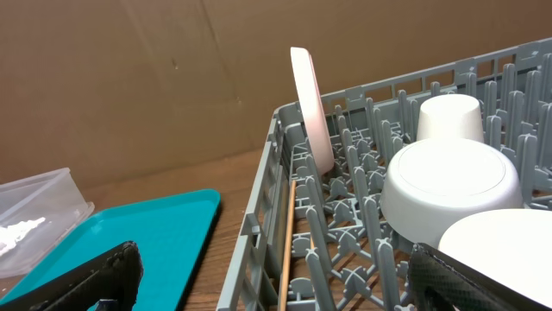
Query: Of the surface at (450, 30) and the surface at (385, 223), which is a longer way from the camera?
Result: The surface at (450, 30).
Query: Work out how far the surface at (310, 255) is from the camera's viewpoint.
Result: Maybe 20.3 centimetres.
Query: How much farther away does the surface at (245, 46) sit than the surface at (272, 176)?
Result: The surface at (245, 46) is 19.4 centimetres farther back.
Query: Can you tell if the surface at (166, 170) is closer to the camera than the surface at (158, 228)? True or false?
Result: False
